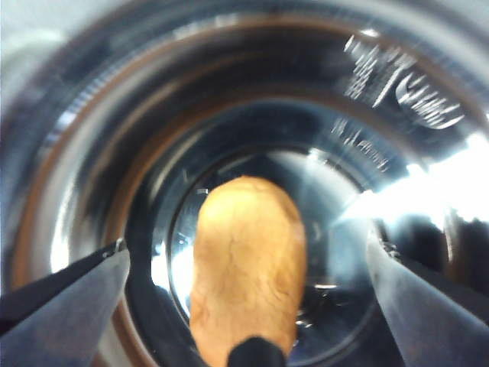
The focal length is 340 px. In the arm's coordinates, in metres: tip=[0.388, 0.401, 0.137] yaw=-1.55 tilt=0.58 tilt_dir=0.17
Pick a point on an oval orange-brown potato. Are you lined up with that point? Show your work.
Oval orange-brown potato: pixel (246, 264)
Where the gripper would land: (250, 248)
Offset right in the picture ≈ 0.001 m
Offset up in the picture ≈ -0.005 m
Picture right, in the arm's axes = (cos(yaw), sin(yaw)) = (cos(-1.55), sin(-1.55)) = (0.021, -1.000)
Picture up, in the arm's axes = (-sin(yaw), cos(yaw)) = (1.000, 0.021)
Move = offset right × picture right + offset up × picture up = 0.001 × (0.021, -1.000) + (-0.005) × (1.000, 0.021) = (-0.005, -0.001) m
Target = tip + move = (0.388, 0.401) + (-0.005, -0.001) = (0.383, 0.400) m
Distance to move = √((-0.005)² + (-0.001)²) = 0.005 m
Lined up (within 0.02 m)? 0.005 < 0.02, so yes
